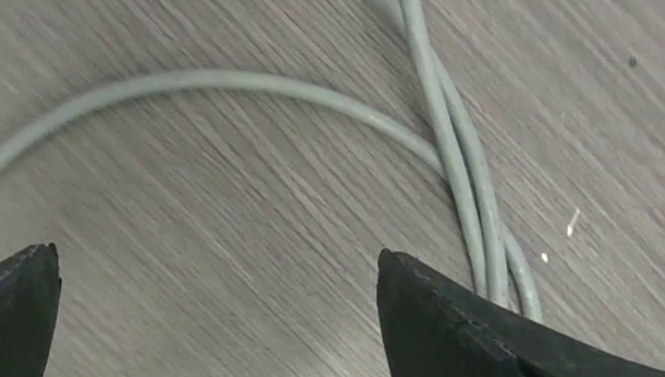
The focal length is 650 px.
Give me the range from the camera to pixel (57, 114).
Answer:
about 207 millimetres
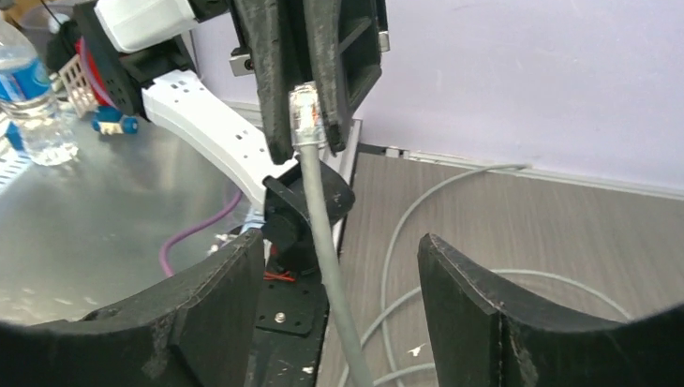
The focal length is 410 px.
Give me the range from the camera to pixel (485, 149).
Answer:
about 723 millimetres
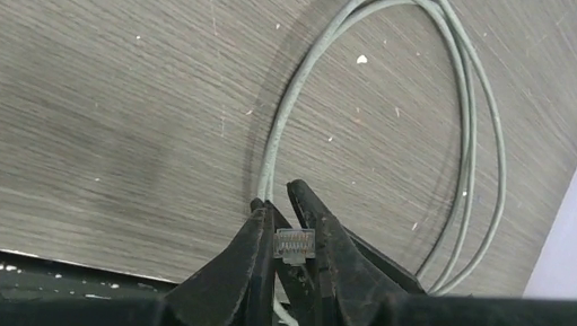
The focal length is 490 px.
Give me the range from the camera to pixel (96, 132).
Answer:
about 250 millimetres
